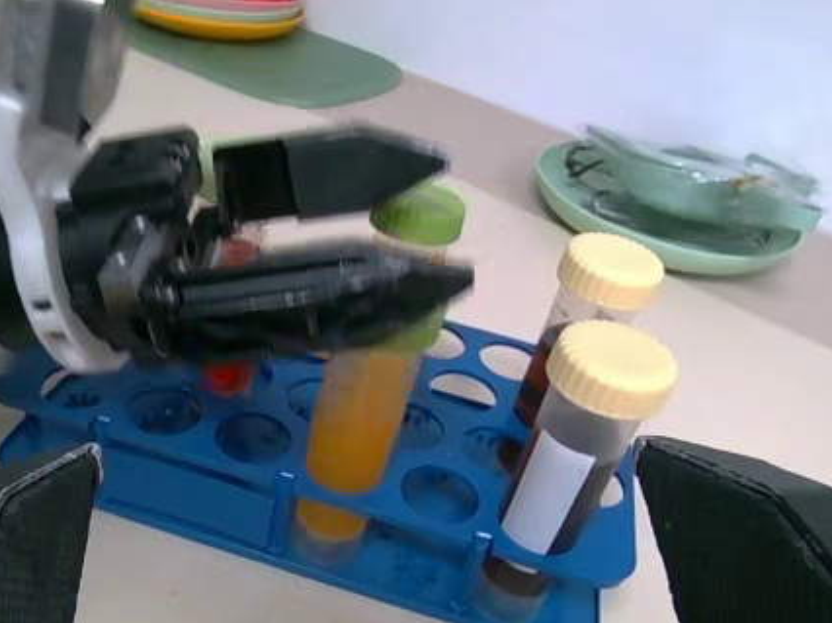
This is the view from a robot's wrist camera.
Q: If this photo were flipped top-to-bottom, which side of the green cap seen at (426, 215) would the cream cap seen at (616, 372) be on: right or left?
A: Right
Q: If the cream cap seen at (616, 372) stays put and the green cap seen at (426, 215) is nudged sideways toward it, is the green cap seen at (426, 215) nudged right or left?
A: Right
